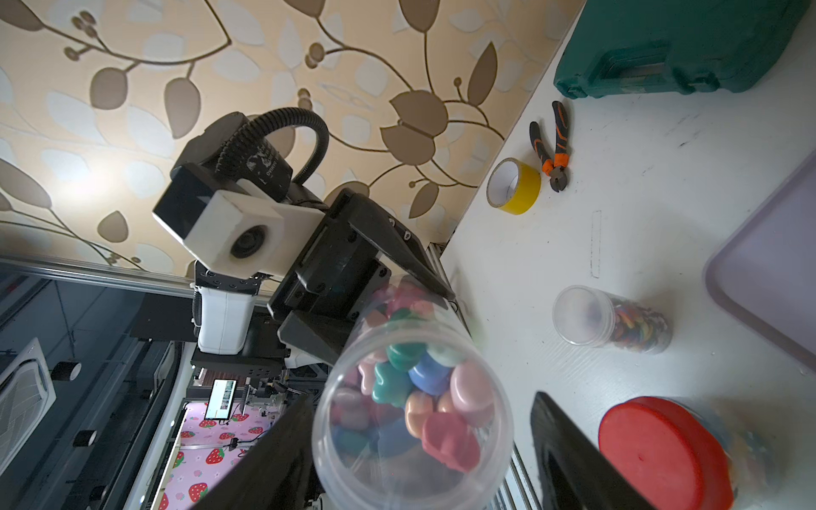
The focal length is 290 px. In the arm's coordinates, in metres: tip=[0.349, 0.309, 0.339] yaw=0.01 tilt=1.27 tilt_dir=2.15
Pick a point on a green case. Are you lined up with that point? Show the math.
Green case: pixel (675, 44)
Spot straight below the gripper: (759, 412)
Gap right in the image ≈ 0.075 m, ignoring height (the point only appears left of the landing spot because of the viewpoint)
Gap up in the image ≈ 0.326 m
Image right, in the arm's axes = (cos(yaw), sin(yaw)) = (cos(0.01), sin(0.01)) = (1.000, 0.010)
Image up, in the arm's axes = (-sin(yaw), cos(yaw)) = (-0.010, 1.000)
Move = gap right × image right + gap up × image up = 0.075 × (1.000, 0.010) + 0.326 × (-0.010, 1.000) = (0.072, 0.327) m
New position = tip + move = (0.349, 0.309) + (0.072, 0.327) = (0.421, 0.636) m
Distance to move = √(0.072² + 0.327²) = 0.335 m
Lined up (within 0.02 m)? 0.335 ≥ 0.02, so no
